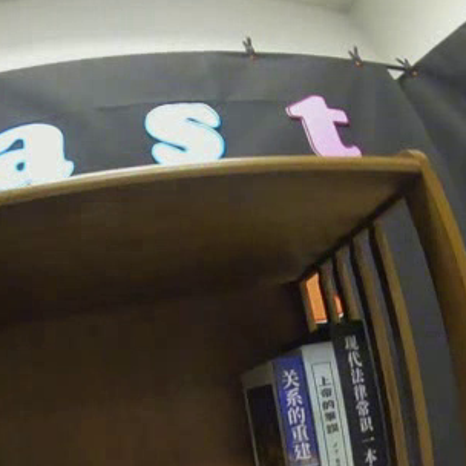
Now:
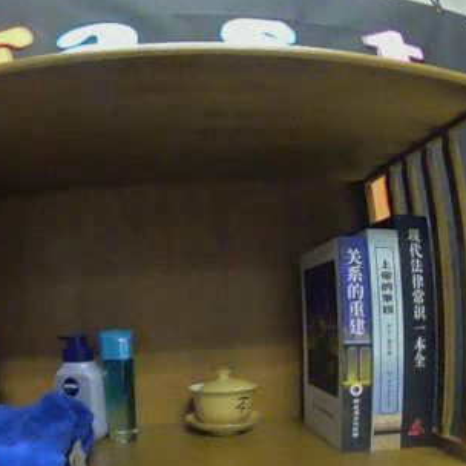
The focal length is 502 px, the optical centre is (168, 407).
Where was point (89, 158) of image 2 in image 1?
[13, 296]
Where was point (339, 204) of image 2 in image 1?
[275, 310]
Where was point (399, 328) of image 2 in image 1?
[346, 445]
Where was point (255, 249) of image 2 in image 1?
[193, 369]
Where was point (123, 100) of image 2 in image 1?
[38, 239]
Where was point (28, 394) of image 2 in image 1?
out of view
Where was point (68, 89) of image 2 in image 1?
out of view
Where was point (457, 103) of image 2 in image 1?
[379, 191]
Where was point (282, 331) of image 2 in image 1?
[233, 451]
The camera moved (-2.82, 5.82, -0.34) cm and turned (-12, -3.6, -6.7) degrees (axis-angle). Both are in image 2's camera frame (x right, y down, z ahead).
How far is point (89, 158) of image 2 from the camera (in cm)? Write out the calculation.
Same point in image 1: (13, 296)
Lens distortion: too large to triangulate
Depth ≈ 51.5 cm
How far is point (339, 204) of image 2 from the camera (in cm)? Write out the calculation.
Same point in image 1: (275, 310)
Lens distortion: too large to triangulate
Depth ≈ 63.8 cm
